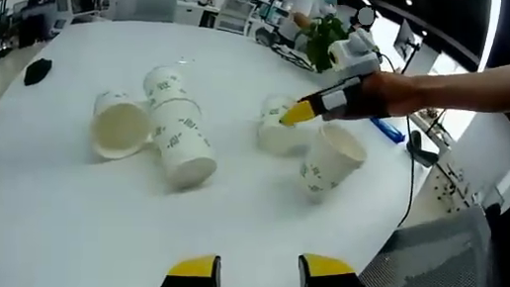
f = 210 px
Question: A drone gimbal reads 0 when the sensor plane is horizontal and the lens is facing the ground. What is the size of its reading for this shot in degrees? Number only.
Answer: 55

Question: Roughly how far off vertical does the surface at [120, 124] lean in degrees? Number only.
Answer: 5

